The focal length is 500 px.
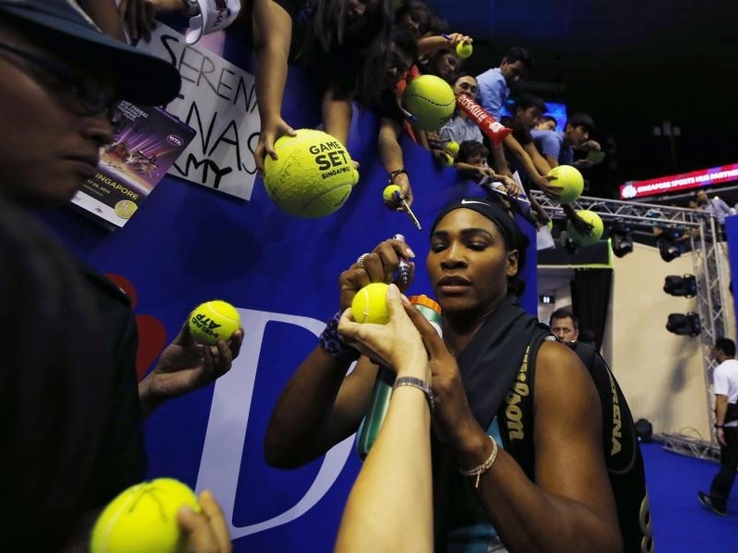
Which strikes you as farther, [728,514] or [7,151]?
[728,514]

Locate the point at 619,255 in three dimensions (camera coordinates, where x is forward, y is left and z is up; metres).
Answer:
(7.88, -3.92, 0.33)

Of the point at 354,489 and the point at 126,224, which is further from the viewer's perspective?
the point at 126,224

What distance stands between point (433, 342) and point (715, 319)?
370 inches

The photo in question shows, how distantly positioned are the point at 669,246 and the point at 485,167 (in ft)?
20.8

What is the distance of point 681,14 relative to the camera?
8057 millimetres

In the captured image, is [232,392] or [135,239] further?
[232,392]

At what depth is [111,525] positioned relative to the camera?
0.43 metres

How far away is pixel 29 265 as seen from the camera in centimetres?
28

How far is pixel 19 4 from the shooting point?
20.6 inches

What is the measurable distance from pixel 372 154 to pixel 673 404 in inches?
379

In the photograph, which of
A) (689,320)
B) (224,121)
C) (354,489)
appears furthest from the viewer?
(689,320)

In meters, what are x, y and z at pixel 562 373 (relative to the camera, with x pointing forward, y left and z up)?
(1.01, -0.39, -0.19)

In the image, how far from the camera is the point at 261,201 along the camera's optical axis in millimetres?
1753

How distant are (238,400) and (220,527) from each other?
1.25 meters

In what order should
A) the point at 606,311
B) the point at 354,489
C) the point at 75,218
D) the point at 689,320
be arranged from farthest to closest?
the point at 606,311
the point at 689,320
the point at 75,218
the point at 354,489

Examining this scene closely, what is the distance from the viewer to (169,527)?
1.43ft

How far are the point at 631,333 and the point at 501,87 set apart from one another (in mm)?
8039

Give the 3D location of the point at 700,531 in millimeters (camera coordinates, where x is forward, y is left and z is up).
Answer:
(4232, -2784, -2140)

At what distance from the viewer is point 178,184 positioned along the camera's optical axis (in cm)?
149

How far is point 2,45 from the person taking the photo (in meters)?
0.52

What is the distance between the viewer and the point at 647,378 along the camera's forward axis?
9.86 meters

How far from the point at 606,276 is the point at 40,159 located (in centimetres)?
1104
